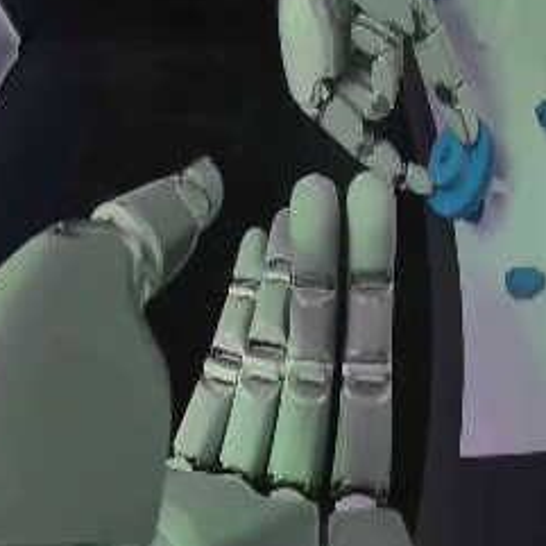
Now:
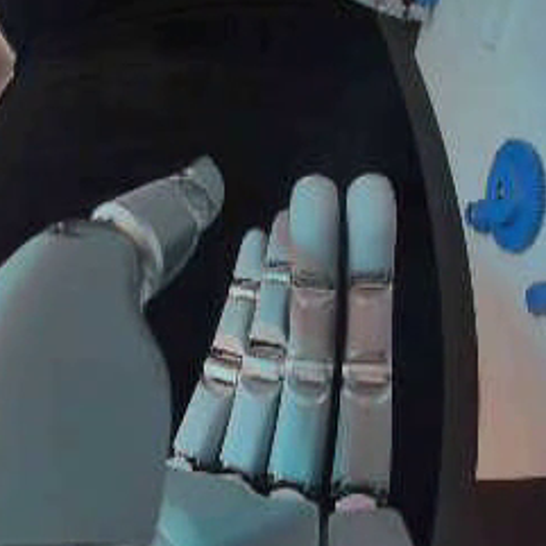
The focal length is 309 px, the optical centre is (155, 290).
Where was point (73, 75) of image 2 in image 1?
[78, 60]
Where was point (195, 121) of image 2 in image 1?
[198, 109]
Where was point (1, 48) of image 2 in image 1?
[4, 29]
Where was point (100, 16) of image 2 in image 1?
[106, 2]
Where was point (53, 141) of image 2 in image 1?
[56, 125]
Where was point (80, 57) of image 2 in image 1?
[85, 42]
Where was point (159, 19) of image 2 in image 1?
[165, 6]
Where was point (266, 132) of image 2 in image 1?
[267, 123]
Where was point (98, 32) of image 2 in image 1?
[103, 18]
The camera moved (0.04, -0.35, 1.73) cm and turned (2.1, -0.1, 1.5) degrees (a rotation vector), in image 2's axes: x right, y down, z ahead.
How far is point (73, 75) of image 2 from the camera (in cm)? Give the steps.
Match in image 1: (78, 60)
Lens distortion: too large to triangulate
Depth ~ 111.7 cm
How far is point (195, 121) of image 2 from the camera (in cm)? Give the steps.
Match in image 1: (198, 109)
Lens distortion: too large to triangulate
Depth ~ 80.3 cm
